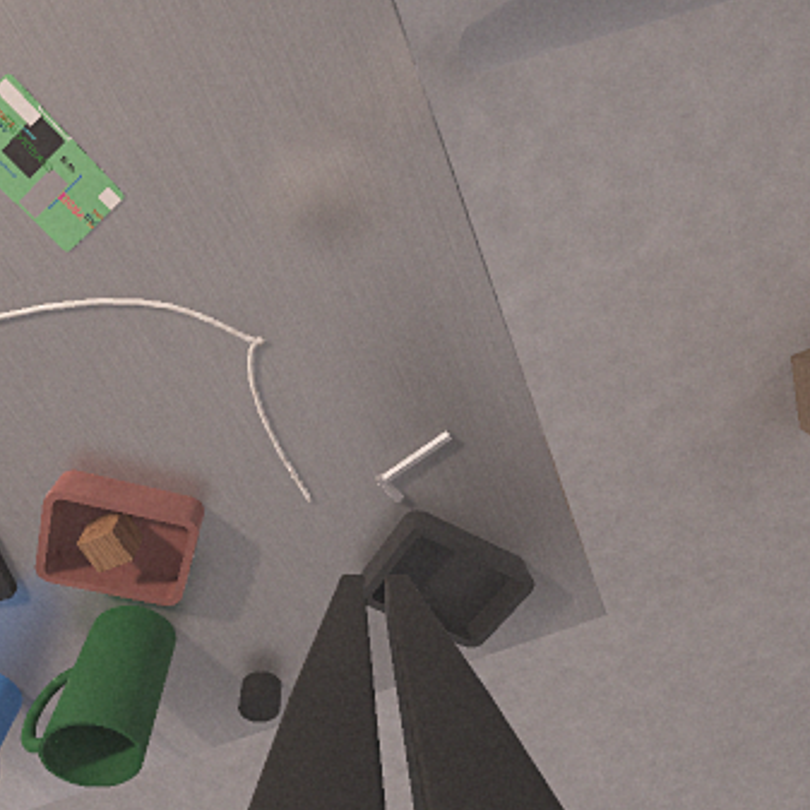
In the wrist camera image, what side-to-side and up-down translation aligns the tool tip with the mug at (104, 695)? No need to be exact.
Answer: 7 in left, then 8 in down.
What's the approach-axis offset to the tray at (152, 549) from the fingertips? No need to be exact.
Answer: 11 in.
fingertips—the cylinder distance? No need to be exact.
Answer: 16 in.
From the fingertips, how would one move along the gripper's axes to arrive at the card? No need to be exact.
Answer: 7 in left, then 6 in up, then 9 in forward.
For alignment with point (167, 287), is a left correction of the hand required?
Answer: Yes.
Along the direction of approach, how far does the tray at (450, 575) lie ahead of the tips? No need to be exact.
Answer: 12 in.
To grab the hex key, do I steer left or right?
Answer: Right.
How far is the tray at (152, 549) displaced sideways from the gripper fingers? No need to be exact.
Answer: 6 in left.
